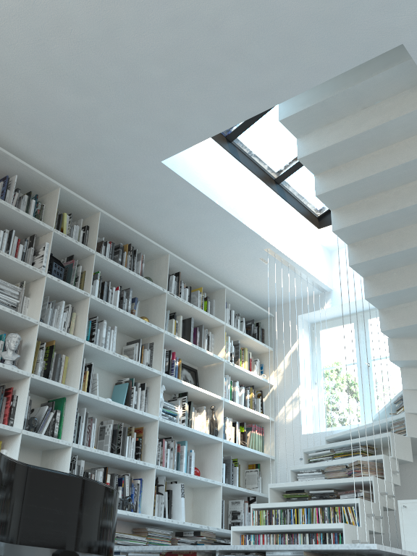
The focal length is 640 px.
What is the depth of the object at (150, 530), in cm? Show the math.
Edge pixels: (132, 529), (172, 532)
Physical size ≈ 31.1 cm
Size in pixels = √((172 - 132)² + (532 - 529)²) = 40 px
Distance from the camera = focal length × physical size / size in pixels = 640 × 31.1 / 40 = 497.6 cm
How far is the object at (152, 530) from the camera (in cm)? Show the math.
Edge pixels: (132, 529), (172, 531)
Physical size ≈ 31.2 cm
Size in pixels = √((172 - 132)² + (531 - 529)²) = 40 px
Distance from the camera = focal length × physical size / size in pixels = 640 × 31.2 / 40 = 499.2 cm
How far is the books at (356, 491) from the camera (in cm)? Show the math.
Edge pixels: (338, 493), (371, 491)
Physical size ≈ 23.2 cm
Size in pixels = √((371 - 338)² + (493 - 491)²) = 33 px
Distance from the camera = focal length × physical size / size in pixels = 640 × 23.2 / 33 = 449.9 cm
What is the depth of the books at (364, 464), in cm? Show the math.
Edge pixels: (346, 465), (383, 465)
Physical size ≈ 26.1 cm
Size in pixels = 383 - 346 = 37 px
Distance from the camera = focal length × physical size / size in pixels = 640 × 26.1 / 37 = 451.5 cm
